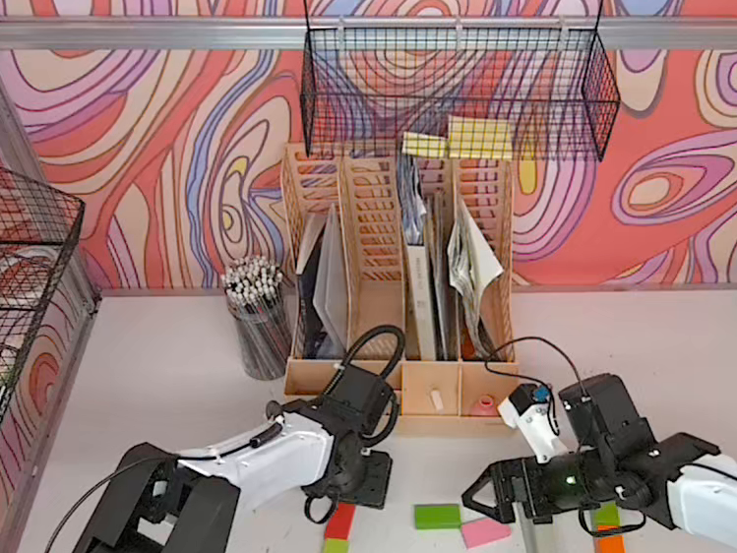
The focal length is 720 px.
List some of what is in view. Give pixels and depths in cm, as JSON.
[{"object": "green block", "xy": [438, 515], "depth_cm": 94.8}, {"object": "clear cup of pencils", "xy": [258, 294], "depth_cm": 97.4}, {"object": "black white stapler", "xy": [543, 538], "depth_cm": 90.6}, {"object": "yellow sticky note block", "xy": [496, 145], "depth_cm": 85.3}, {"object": "pink wooden block", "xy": [476, 534], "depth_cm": 94.0}, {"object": "beige desk organizer", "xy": [407, 265], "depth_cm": 87.5}]
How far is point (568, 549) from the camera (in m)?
0.933
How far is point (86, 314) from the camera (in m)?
1.252
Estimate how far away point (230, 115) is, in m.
1.026
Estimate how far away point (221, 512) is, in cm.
50.9
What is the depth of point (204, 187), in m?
1.117
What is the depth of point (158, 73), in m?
0.975
